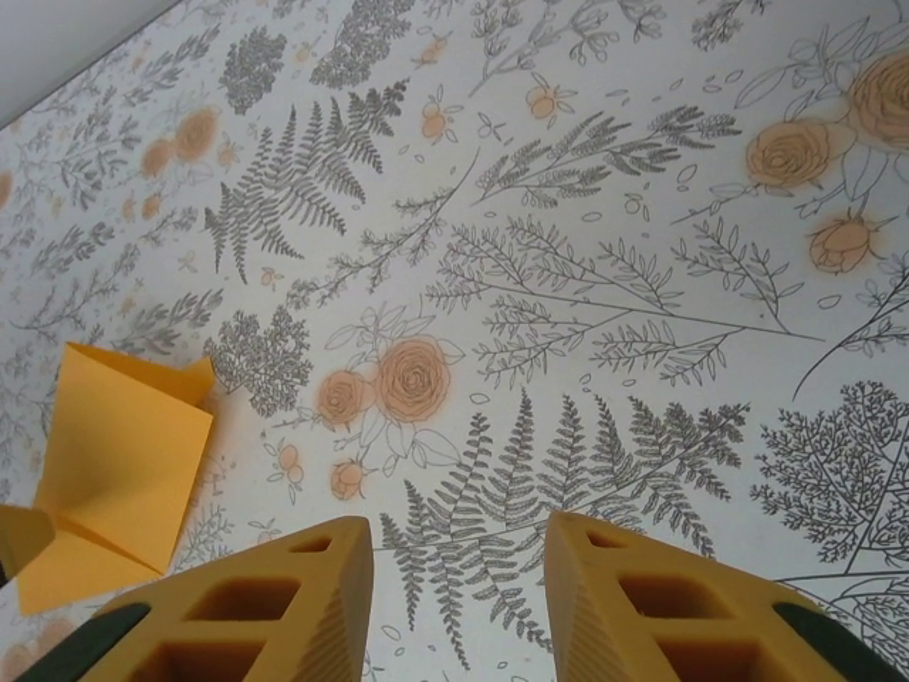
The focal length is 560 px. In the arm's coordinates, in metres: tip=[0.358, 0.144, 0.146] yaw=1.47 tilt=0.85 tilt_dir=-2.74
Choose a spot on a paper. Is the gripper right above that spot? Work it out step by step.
Paper: pixel (128, 436)
Where the gripper would land: (630, 512)
Offset right in the picture ~ -0.253 m
Offset up in the picture ~ 0.036 m
Picture right, in the arm's axes = (cos(yaw), sin(yaw)) = (cos(1.47), sin(1.47)) = (0.101, 0.995)
Picture up, in the arm's axes = (-sin(yaw), cos(yaw)) = (-0.995, 0.101)
Move = offset right * picture right + offset up * picture up = -0.253 * (0.101, 0.995) + 0.036 * (-0.995, 0.101) = (-0.061, -0.248) m
Target = tip + move = (0.358, 0.144) + (-0.061, -0.248) = (0.297, -0.104) m
Length of the move = sqrt((-0.061)**2 + (-0.248)**2) = 0.255 m
Lined up (within 0.02 m)? 0.255 >= 0.02, so no
